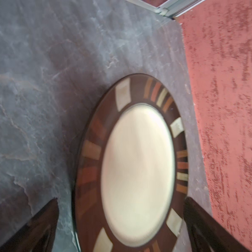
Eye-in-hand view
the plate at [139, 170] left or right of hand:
Right.
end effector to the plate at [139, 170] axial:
7.3 cm.
